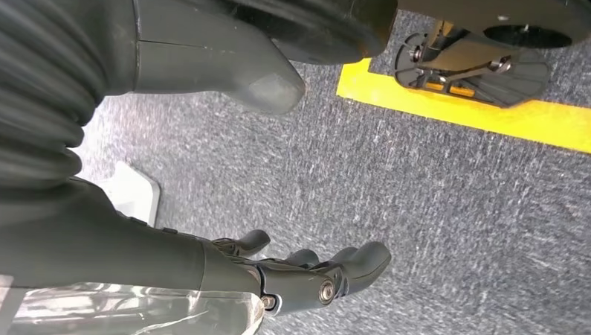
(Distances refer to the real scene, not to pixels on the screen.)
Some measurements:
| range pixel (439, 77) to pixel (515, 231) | 33 cm |
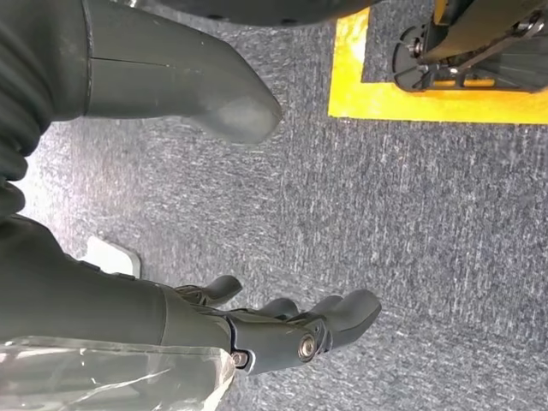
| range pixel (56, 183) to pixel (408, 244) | 173 cm |
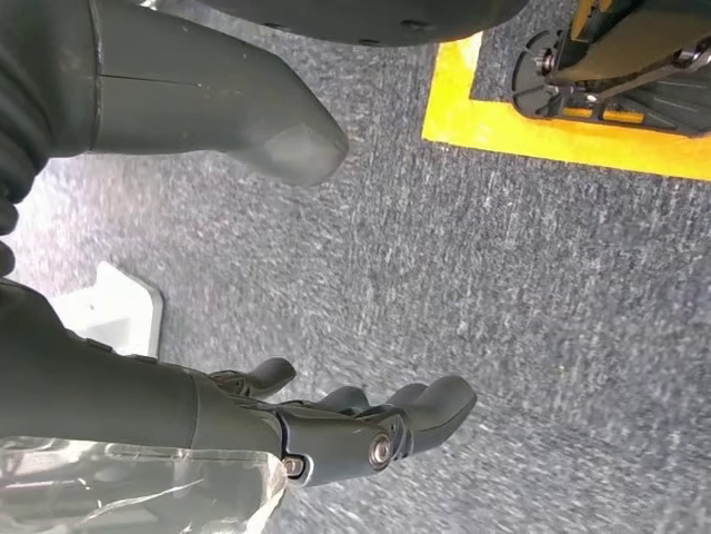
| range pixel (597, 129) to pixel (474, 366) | 40 cm |
